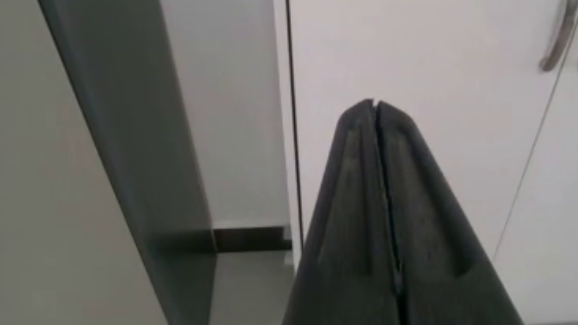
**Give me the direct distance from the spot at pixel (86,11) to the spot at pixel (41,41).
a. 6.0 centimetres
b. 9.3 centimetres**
a

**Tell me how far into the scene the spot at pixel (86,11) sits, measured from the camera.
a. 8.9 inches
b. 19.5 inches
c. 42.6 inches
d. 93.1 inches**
b

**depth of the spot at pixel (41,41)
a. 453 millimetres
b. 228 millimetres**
a

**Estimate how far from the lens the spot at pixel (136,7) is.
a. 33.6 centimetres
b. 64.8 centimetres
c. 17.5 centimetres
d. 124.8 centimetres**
b

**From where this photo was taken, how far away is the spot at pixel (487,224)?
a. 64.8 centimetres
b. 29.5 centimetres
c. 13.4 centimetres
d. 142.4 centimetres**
a

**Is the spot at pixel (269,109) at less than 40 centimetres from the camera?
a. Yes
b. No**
b

